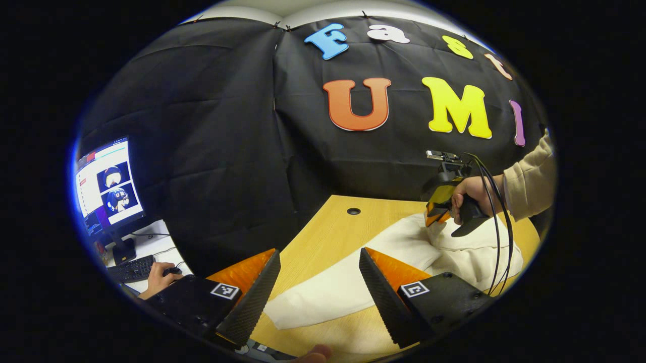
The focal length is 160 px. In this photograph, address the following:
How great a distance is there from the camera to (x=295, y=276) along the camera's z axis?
30.3 centimetres

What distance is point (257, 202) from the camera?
30.24 inches

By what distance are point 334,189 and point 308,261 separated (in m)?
0.489

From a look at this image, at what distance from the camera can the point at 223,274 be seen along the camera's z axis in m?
0.082

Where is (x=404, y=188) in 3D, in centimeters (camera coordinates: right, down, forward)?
(35.3, 1.4, 63.0)

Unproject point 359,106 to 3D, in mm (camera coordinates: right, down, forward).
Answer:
(158, -388, 601)

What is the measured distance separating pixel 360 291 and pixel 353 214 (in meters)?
0.358

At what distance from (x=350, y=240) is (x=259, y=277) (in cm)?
38.4

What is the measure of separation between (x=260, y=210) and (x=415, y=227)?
2.316 feet

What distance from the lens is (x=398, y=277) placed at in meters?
0.085

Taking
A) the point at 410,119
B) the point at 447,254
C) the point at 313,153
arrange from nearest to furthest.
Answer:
1. the point at 447,254
2. the point at 410,119
3. the point at 313,153

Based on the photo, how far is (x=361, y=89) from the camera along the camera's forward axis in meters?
0.572

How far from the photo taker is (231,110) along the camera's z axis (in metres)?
0.580

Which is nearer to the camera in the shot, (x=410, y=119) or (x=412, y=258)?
(x=412, y=258)

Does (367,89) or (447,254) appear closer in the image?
(447,254)

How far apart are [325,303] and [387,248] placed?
0.695 feet

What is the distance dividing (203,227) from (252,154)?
481mm

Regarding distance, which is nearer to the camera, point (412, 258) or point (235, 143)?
point (412, 258)

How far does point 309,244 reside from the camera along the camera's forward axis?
0.425 m

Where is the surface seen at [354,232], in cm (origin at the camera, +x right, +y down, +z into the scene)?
(10.0, 16.3, 47.4)

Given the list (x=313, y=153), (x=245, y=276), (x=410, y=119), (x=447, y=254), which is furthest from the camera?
(x=313, y=153)

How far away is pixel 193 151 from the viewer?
1.705 feet

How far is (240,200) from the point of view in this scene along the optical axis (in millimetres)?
711
